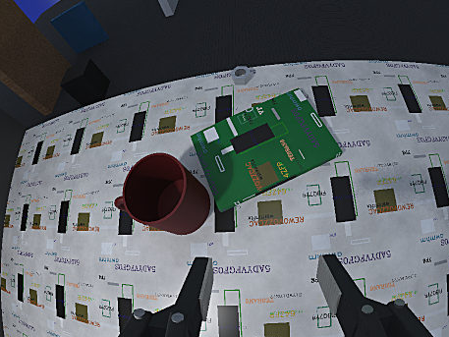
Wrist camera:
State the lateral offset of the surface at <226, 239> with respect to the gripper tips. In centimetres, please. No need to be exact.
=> Best guess: 4 cm left.
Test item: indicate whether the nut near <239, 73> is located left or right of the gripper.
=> Should be left.
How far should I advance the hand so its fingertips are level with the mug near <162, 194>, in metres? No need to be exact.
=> Still 0.24 m.
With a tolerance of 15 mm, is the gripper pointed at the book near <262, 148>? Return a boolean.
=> false
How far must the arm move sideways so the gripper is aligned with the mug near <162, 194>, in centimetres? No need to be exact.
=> Best guess: 14 cm left.
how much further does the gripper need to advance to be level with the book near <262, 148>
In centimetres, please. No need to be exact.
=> Approximately 25 cm.
